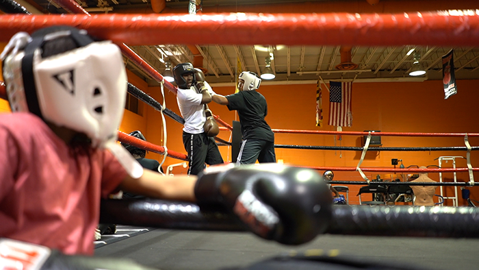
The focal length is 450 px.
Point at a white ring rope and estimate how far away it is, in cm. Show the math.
Pixel: (163, 126)
Opposite edges: (163, 78), (163, 173)
Size in the image = 173 - 78 = 95 px
True size: about 95.1 cm
Depth = focal length * true size / size in the image = 450 * 95.1 / 95 = 450.5 cm
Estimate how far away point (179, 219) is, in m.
2.378
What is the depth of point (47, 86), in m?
2.182
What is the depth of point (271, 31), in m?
2.511
